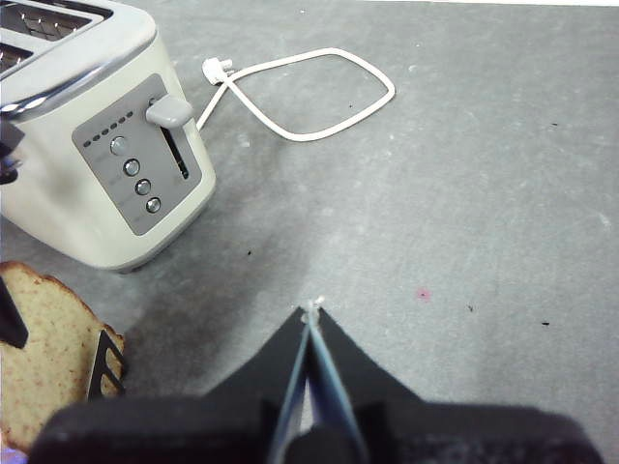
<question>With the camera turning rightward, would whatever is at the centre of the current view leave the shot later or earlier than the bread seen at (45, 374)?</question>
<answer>later</answer>
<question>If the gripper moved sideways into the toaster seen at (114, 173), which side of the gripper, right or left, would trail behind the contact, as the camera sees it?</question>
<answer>right</answer>
